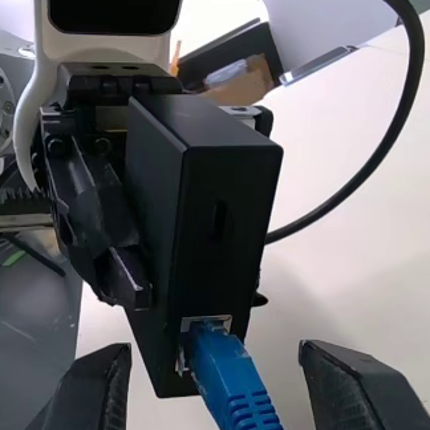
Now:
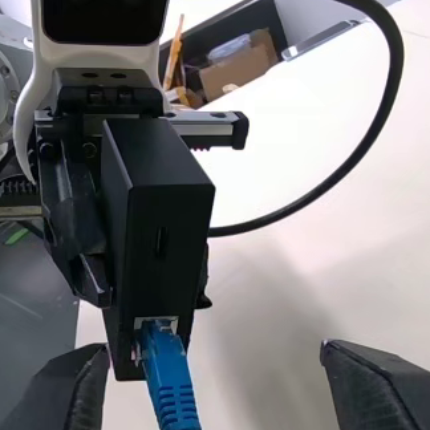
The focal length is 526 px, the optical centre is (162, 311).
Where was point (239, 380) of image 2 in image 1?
hidden
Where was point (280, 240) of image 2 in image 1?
[289, 263]
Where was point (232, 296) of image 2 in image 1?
hidden
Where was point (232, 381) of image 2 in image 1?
hidden
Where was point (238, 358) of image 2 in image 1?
hidden
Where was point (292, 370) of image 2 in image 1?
hidden
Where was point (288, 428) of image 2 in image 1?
out of view
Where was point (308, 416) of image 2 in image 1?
out of view
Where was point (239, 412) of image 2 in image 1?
out of view
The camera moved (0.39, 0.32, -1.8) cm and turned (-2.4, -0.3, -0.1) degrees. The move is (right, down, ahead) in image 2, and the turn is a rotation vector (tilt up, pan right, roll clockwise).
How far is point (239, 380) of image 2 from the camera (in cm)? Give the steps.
Match in image 1: hidden, so can't triangulate
Depth ≈ 26.8 cm
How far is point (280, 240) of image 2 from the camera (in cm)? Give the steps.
Match in image 1: (289, 263)
Lens distortion: small
Without the rotation = (289, 263) rotated by (2.4, 0.3, 0.1) degrees = (293, 241)
Parallax in x = 293 − 280 = 13 px
Pixels from centre = 293 − 162 = 131 px
Depth = (focal length × move right − pixels from centre × move ahead) / parallax = (526 × 0.39 − 131 × (-1.8)) / 13 = (205.14 − (-235.8)) / 13 = 440.94 / 13 = 33.9 cm
